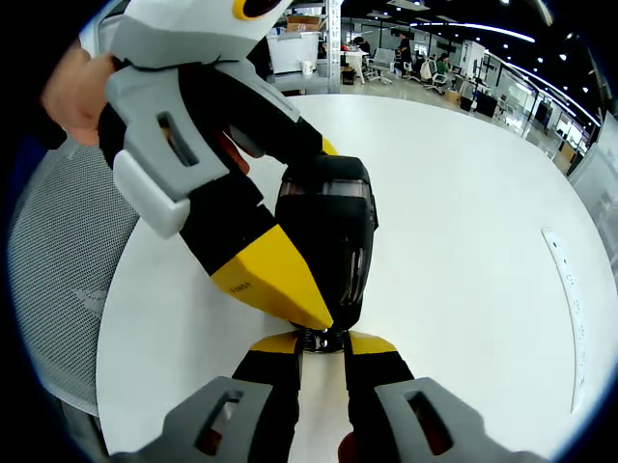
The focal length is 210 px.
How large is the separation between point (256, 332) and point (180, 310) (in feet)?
0.235

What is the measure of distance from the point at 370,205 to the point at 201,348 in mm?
147

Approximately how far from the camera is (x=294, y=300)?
66mm

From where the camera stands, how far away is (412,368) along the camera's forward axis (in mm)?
105

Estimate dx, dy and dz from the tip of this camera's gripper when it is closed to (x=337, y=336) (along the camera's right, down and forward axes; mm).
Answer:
(8, -3, -15)

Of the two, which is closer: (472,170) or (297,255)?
(297,255)

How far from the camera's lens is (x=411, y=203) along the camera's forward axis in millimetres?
190

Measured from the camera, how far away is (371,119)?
318mm

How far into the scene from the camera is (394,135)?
10.94 inches

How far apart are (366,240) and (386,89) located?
422.8 centimetres

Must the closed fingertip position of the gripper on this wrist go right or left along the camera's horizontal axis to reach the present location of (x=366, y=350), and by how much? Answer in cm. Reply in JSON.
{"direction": "right", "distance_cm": 1.9}

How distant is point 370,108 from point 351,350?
0.430 metres

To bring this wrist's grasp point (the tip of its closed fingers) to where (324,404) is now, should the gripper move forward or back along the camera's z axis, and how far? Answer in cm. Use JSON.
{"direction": "back", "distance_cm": 3.0}

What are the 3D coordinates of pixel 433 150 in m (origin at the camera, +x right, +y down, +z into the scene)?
(0.175, -0.129, 0.253)

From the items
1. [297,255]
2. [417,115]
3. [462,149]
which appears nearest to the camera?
[297,255]

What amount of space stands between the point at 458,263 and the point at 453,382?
10.0 centimetres

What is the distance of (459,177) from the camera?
0.216m

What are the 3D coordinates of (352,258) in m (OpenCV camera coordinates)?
(0.015, 0.009, 0.083)

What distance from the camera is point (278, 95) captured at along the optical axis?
106mm

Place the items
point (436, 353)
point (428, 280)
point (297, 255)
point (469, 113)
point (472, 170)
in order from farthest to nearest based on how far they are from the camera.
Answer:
point (469, 113) > point (472, 170) > point (428, 280) > point (436, 353) > point (297, 255)

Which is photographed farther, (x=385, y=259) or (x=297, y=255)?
(x=385, y=259)

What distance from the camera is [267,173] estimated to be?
22.9 centimetres

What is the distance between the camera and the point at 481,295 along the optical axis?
0.127 metres

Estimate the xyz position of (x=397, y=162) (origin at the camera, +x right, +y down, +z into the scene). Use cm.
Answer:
(10.1, -9.3, 23.2)

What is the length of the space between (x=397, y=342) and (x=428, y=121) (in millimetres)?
417

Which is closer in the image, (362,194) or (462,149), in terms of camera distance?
(362,194)

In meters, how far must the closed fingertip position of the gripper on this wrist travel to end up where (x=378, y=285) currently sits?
0.052
